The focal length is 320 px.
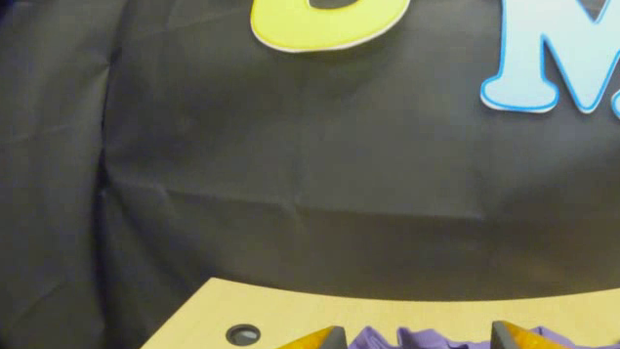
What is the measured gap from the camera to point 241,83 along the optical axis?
588mm

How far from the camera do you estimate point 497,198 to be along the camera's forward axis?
418 millimetres

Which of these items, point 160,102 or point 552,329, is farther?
point 160,102

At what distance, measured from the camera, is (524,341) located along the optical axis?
0.286 ft

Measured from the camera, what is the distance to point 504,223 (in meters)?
0.422

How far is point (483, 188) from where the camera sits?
42.4cm

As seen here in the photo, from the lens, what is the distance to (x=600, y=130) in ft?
1.046

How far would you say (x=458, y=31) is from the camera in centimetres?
40.7

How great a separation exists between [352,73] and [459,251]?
383 millimetres

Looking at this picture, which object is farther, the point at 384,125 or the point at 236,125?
the point at 236,125

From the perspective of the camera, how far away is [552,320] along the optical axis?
13.92 inches

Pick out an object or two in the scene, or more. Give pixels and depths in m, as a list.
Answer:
- light wooden table [282,317]: 0.495 m
- black cloth wall [419,170]: 0.462 m

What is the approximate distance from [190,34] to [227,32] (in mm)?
126

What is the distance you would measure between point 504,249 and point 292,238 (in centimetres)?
38.8

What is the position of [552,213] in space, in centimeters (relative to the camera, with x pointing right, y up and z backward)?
(38.1, -7.2, -38.5)

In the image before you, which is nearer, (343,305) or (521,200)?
(521,200)

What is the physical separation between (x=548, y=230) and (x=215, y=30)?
0.799 meters

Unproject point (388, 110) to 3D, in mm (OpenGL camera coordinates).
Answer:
(117, 113, -466)
